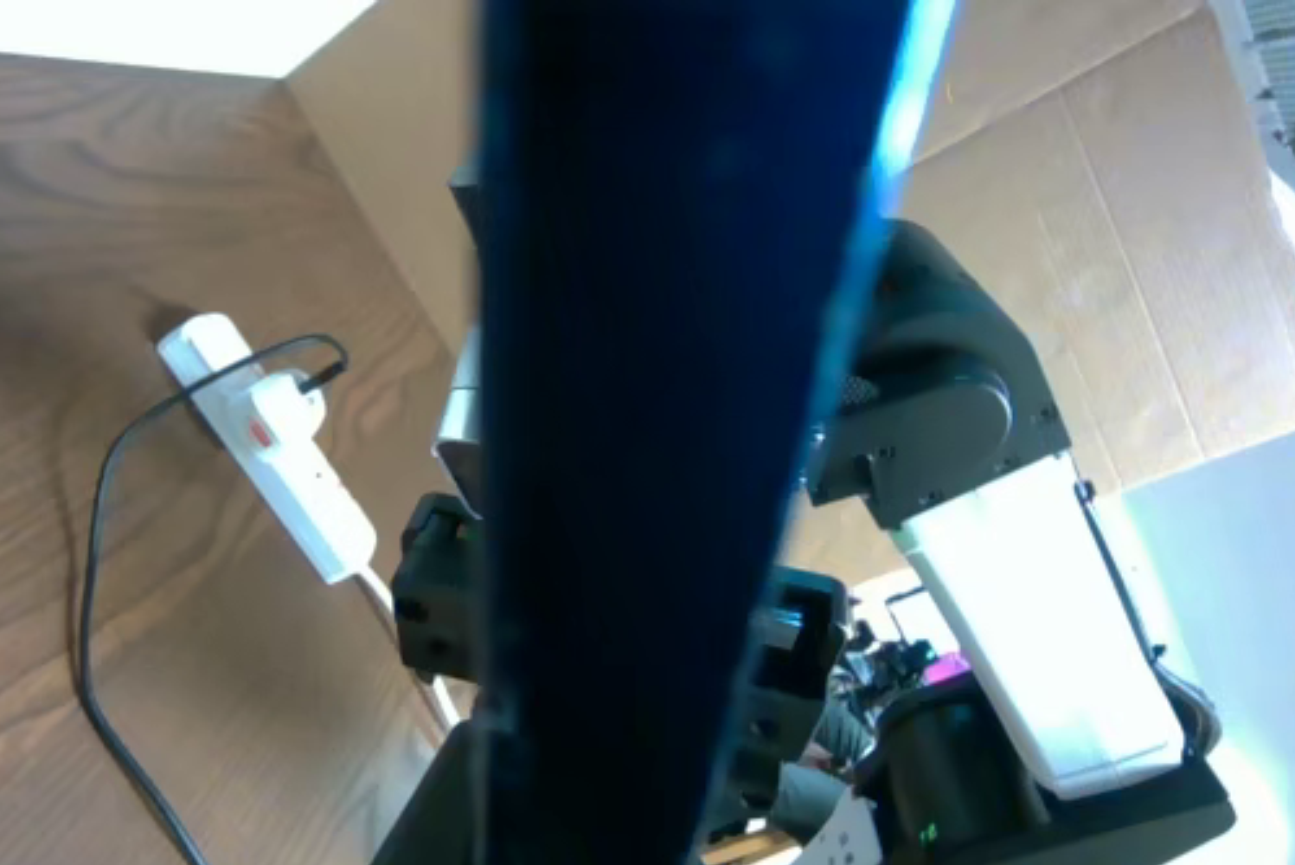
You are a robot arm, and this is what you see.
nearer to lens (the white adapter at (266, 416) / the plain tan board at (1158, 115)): white adapter
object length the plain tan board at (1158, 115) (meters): 0.387
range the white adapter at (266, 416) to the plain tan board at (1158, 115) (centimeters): 79.3
